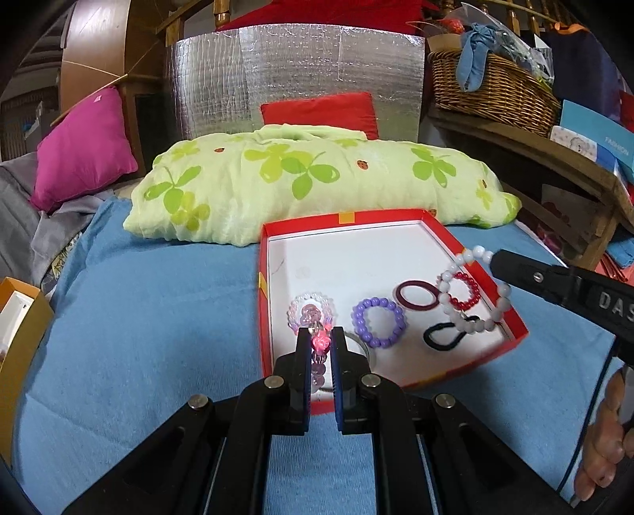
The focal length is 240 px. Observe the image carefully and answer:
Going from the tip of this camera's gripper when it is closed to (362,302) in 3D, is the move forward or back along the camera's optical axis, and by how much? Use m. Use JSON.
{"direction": "forward", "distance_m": 0.122}

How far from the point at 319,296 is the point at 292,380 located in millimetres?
182

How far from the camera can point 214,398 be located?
0.586 feet

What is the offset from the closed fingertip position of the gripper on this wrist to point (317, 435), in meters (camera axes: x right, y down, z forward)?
(0.001, 0.092, 0.027)

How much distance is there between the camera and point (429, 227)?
0.37 metres

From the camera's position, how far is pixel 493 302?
23.8 centimetres

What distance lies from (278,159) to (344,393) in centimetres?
35.3

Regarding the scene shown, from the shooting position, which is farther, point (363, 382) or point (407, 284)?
point (407, 284)

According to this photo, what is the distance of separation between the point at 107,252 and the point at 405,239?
56.2cm

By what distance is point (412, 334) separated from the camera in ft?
0.74

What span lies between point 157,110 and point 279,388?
3.540 feet

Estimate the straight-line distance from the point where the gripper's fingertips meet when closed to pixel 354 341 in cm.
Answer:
10.4

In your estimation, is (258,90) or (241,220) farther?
(258,90)

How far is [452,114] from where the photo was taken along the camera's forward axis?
2.083 feet

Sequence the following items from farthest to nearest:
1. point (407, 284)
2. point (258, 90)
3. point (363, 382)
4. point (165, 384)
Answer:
point (258, 90)
point (407, 284)
point (165, 384)
point (363, 382)

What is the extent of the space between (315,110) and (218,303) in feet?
2.54

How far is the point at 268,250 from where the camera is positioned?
0.34 meters

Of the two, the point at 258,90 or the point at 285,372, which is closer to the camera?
the point at 285,372

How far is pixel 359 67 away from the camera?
66.8cm

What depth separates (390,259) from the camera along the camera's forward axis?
31.6 cm

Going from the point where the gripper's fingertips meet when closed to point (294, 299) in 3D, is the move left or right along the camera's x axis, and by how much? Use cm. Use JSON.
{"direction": "left", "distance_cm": 2.4}

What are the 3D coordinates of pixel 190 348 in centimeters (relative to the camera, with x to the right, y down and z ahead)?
(-13.1, 7.9, 21.9)

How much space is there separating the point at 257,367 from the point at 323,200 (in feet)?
0.84

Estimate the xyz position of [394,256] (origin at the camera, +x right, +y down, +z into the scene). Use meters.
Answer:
(0.106, -0.021, 0.320)

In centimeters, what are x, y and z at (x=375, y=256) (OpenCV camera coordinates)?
(8.0, -2.1, 32.2)

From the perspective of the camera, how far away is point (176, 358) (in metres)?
0.21

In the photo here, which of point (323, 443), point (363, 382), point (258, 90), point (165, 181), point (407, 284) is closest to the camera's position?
point (363, 382)
